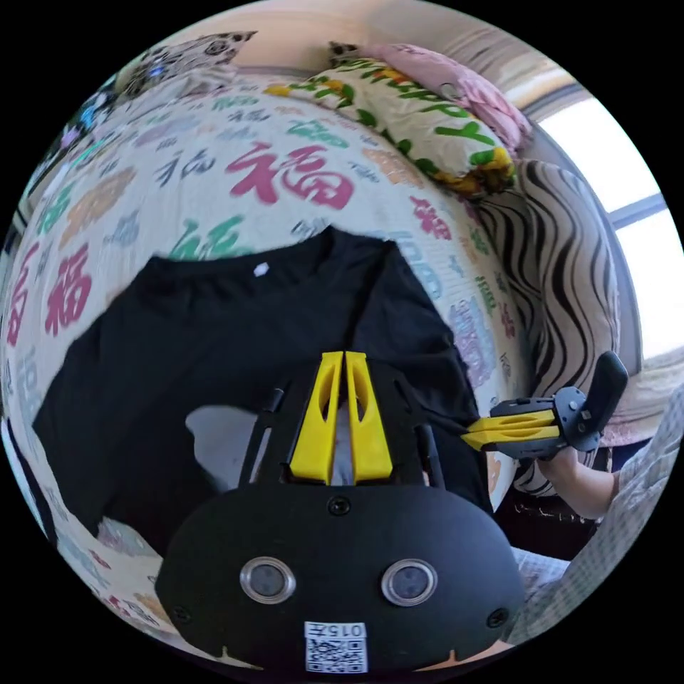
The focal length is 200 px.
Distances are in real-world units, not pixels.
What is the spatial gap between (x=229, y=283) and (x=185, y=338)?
72mm

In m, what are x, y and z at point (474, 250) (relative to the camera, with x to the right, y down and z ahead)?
(0.376, -0.286, 0.462)

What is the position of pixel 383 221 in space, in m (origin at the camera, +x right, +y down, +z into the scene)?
(0.069, -0.225, 0.307)

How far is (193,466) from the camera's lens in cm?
14.4

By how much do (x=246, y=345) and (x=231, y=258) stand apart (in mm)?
101

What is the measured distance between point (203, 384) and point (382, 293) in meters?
0.235

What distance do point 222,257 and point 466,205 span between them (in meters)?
0.802

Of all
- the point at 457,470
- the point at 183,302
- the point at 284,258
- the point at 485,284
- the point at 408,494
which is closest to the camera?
the point at 408,494

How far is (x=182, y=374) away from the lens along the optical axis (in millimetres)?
154

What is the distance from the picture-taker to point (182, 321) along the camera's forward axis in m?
0.159

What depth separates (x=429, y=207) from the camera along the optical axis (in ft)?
1.309

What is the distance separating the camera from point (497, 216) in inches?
19.42

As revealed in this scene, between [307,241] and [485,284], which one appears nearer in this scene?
[307,241]

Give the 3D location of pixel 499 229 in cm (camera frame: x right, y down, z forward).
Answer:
(55.6, -42.9, 50.6)

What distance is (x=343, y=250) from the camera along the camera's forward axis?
24.3 centimetres

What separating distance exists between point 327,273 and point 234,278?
0.108 metres

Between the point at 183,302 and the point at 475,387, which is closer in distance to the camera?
the point at 183,302

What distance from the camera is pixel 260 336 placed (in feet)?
0.630

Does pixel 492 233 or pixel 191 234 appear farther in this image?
pixel 492 233

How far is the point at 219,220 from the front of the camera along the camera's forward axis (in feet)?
0.628

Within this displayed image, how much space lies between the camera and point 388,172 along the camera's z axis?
1.197 feet

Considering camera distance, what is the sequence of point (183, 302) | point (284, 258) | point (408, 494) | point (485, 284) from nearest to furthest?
1. point (408, 494)
2. point (183, 302)
3. point (284, 258)
4. point (485, 284)

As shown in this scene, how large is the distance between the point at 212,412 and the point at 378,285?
0.244m
